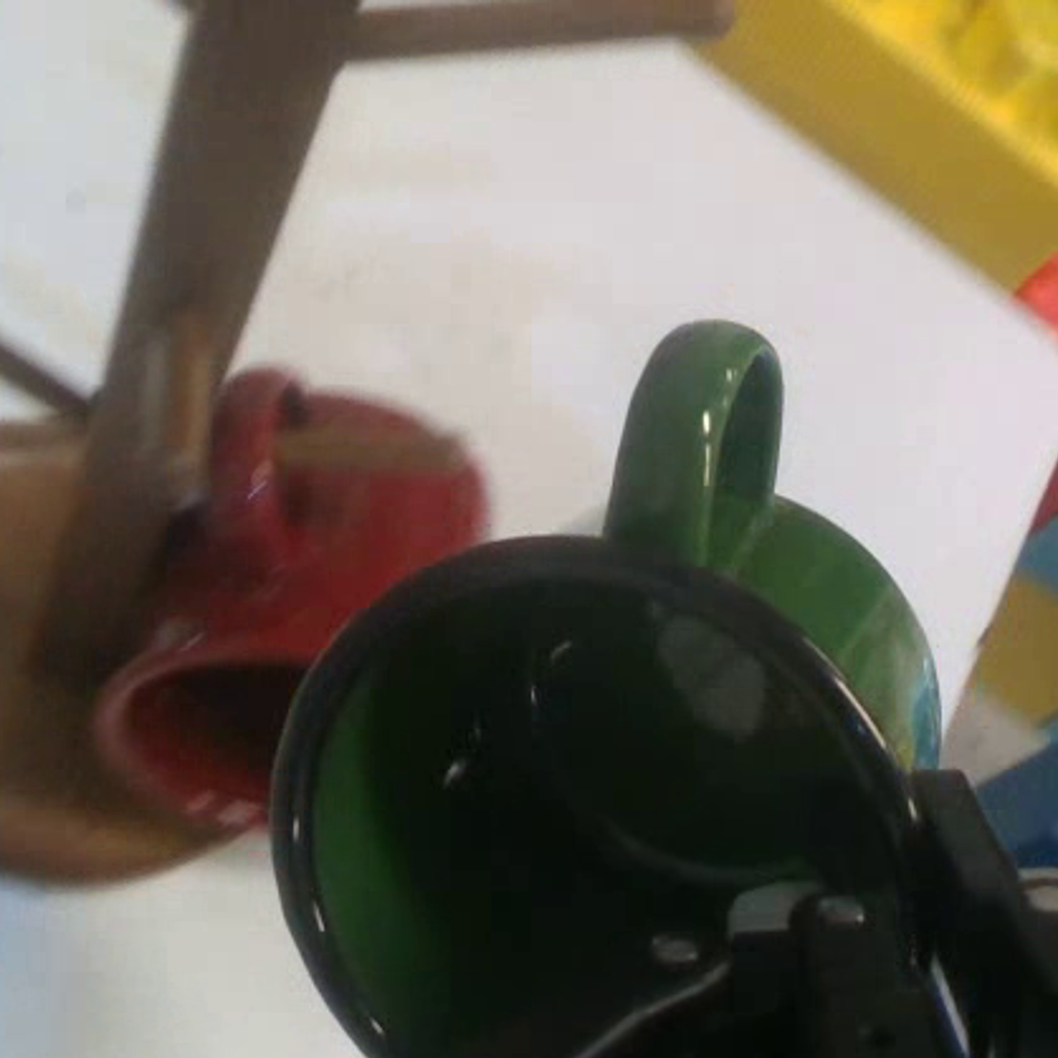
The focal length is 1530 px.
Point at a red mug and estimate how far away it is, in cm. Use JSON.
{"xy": [312, 525], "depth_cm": 36.5}
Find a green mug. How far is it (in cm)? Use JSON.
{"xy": [565, 773], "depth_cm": 23.3}
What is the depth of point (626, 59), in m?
0.69
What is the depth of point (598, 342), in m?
0.60
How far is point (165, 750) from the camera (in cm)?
40.6
